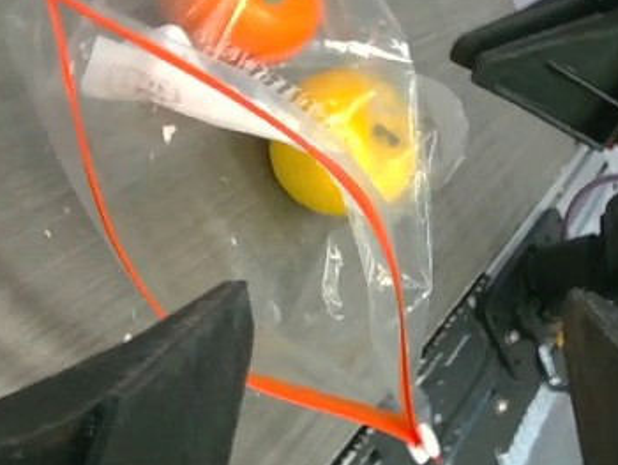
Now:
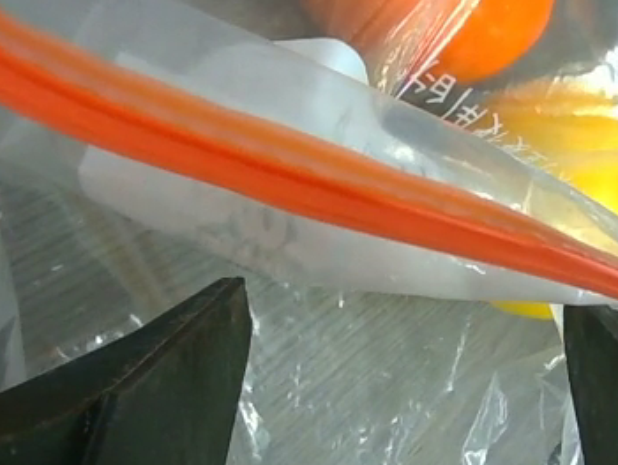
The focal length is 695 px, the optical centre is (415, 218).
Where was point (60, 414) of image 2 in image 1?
on the gripper
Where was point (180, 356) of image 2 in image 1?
on the gripper
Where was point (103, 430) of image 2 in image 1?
on the gripper
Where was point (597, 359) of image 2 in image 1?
on the gripper
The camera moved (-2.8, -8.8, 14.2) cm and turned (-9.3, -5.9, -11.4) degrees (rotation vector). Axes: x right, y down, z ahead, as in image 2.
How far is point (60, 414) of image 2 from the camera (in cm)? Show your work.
In image 1: it moves with the camera, so can't triangulate
Estimated depth: about 7.6 cm
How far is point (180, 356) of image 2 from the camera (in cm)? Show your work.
In image 1: it moves with the camera, so can't triangulate
Estimated depth: about 10.5 cm
